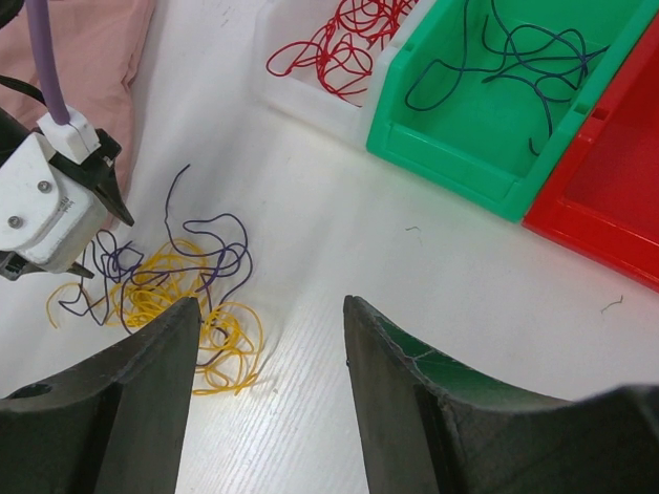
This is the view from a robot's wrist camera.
Which way should the end effector shift to line up with the red tray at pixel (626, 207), left or right? -> right
you're the gripper. is the white bin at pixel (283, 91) less than 20 cm from your fingertips? -> no
After a 5 cm push forward along its pointing axis, is the end effector still shy of the red tray? -> yes
